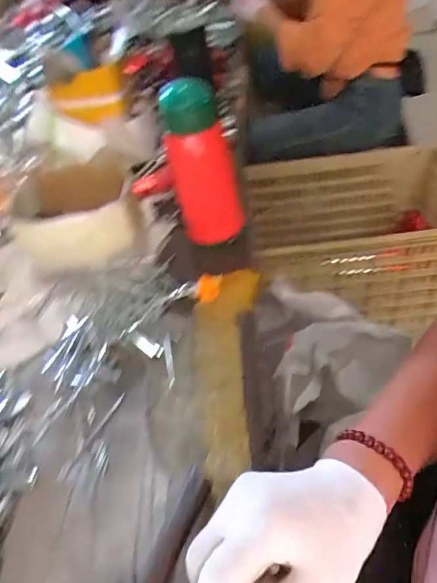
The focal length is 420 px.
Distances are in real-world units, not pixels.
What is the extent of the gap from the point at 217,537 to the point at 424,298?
103.4cm

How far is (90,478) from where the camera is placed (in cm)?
37.0

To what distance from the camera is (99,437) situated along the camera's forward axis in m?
0.40

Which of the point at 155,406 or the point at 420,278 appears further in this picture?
the point at 420,278

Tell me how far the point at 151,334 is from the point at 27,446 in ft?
0.54

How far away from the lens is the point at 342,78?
1280mm

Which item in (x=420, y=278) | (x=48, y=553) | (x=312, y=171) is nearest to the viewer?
(x=48, y=553)

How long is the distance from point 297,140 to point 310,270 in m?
0.49

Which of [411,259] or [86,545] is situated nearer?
[86,545]

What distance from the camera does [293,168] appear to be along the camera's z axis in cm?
129.3

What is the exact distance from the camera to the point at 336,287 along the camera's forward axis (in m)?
1.09

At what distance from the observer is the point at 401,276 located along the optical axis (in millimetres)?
1050

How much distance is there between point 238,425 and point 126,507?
0.12 m

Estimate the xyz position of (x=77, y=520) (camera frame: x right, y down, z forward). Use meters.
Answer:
(-0.117, 0.190, 0.344)

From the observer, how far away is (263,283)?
3.475ft

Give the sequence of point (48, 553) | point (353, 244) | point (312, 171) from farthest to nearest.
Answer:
1. point (312, 171)
2. point (353, 244)
3. point (48, 553)

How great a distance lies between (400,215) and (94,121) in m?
1.15

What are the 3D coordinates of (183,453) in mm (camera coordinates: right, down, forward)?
(-31, 144, 369)

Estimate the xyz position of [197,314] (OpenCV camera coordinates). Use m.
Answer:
(-0.024, 0.027, 0.489)

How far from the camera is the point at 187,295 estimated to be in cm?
50.4

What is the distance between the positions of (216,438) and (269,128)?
1.07m

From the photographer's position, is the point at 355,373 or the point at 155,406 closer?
the point at 155,406

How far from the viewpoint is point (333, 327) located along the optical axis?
725 mm
